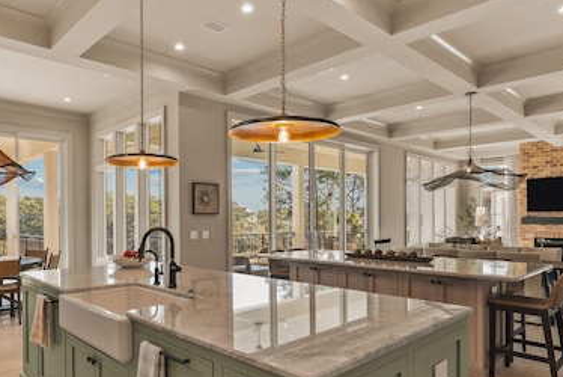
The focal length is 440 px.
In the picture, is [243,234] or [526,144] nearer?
[243,234]

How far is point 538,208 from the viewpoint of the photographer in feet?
35.7

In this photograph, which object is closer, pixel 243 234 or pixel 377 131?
pixel 243 234

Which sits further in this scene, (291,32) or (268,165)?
(268,165)

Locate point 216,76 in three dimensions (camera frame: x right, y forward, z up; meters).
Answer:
(-0.91, 6.04, 1.50)

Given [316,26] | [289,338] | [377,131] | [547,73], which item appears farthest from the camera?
[377,131]

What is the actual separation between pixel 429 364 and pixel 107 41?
4560 mm

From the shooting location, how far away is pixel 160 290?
8.54 ft

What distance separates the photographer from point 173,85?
5.61 metres

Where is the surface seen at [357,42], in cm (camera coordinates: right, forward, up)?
(72, 458, 142)

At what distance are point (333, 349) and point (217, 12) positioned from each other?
12.1ft

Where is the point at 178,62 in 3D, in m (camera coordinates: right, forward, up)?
(-1.31, 5.56, 1.56)

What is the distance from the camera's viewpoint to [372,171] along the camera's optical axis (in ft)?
32.5

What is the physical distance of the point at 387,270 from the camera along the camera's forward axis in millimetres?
4279

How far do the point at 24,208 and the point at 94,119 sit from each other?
203 cm

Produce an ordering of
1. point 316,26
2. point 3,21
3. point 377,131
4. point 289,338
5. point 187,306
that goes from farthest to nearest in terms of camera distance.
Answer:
point 377,131 > point 316,26 > point 3,21 > point 187,306 > point 289,338

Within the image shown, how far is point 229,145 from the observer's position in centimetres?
663

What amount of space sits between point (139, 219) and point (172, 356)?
5.63 m

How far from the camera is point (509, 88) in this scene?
645cm

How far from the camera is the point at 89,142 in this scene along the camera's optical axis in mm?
8088

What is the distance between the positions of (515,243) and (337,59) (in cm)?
1040

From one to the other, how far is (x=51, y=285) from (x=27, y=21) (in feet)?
9.25

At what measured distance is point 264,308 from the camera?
6.71ft
